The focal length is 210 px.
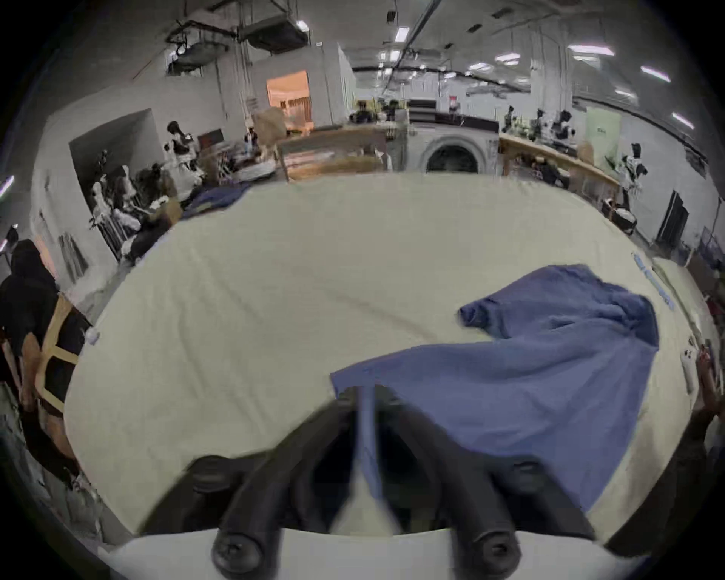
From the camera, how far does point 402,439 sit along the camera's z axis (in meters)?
0.07

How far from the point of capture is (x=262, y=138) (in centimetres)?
102.4

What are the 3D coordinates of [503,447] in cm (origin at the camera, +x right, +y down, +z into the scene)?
(11.8, 13.2, 12.3)

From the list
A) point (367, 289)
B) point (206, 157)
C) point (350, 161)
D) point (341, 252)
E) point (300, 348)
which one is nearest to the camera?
point (300, 348)

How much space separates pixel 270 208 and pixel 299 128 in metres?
1.15

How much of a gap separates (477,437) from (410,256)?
291 millimetres

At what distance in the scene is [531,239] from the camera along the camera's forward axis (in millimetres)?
390

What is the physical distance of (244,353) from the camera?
24.2 cm

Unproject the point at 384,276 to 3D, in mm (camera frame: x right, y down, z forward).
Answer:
(34, -23, 330)

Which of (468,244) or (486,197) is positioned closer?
(468,244)

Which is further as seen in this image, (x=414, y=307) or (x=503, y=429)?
(x=414, y=307)

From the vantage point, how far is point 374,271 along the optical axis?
0.34 m

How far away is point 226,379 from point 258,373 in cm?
4.7

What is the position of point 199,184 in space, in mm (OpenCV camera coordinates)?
(-2475, -1619, 2384)

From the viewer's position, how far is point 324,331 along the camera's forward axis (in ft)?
0.86

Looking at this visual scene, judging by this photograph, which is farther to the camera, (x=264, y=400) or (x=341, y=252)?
(x=341, y=252)

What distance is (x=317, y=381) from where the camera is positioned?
0.710 feet

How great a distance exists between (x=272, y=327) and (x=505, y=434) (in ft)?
0.95

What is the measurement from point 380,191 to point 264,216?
0.35 m

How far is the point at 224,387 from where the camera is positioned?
8.17 inches

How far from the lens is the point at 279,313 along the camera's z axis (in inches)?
11.28

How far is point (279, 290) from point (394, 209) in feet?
1.13

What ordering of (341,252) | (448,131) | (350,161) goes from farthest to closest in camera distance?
(350,161) → (448,131) → (341,252)
